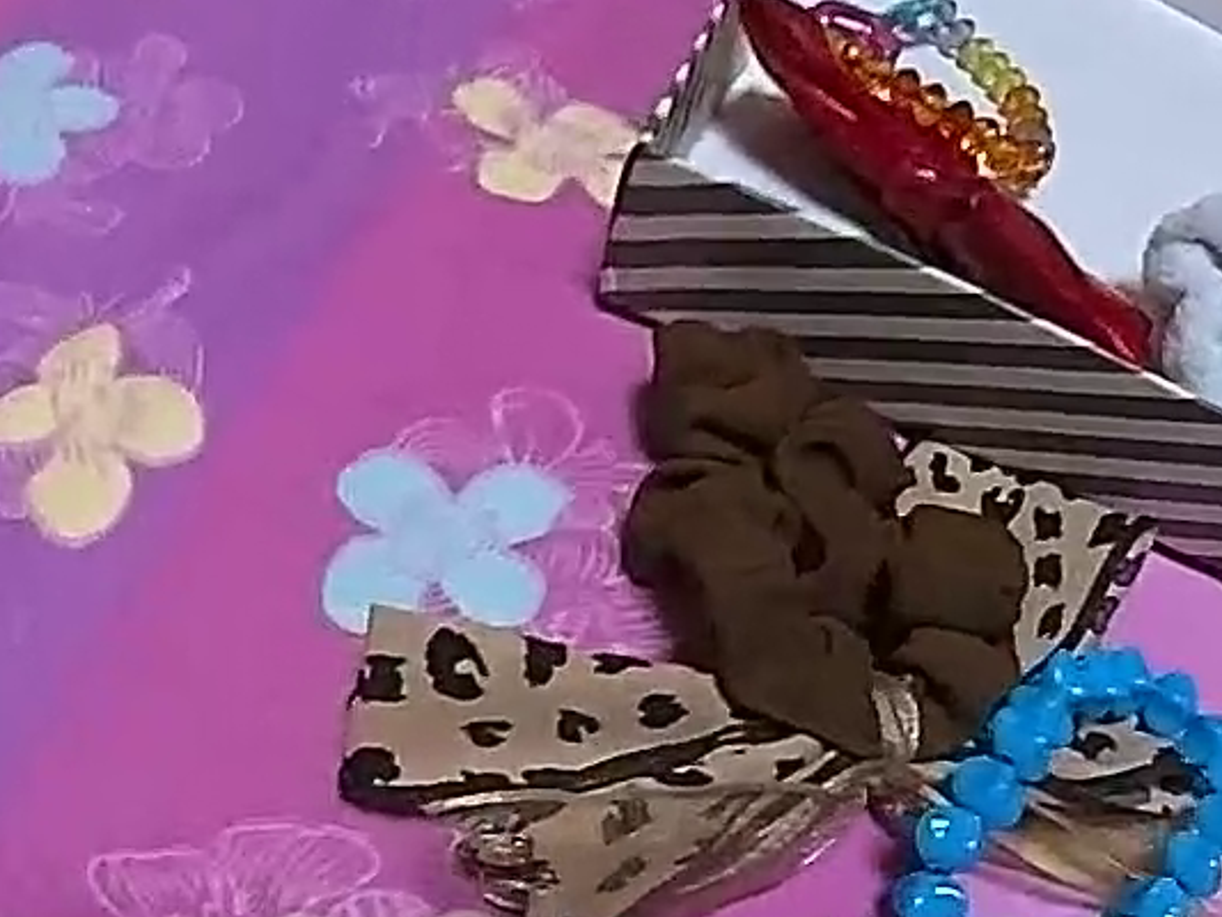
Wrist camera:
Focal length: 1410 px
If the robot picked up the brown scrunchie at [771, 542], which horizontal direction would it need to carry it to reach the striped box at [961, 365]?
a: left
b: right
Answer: b
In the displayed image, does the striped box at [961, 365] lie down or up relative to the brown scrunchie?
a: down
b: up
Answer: b
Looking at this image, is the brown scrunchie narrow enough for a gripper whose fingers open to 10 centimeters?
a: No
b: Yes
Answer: b
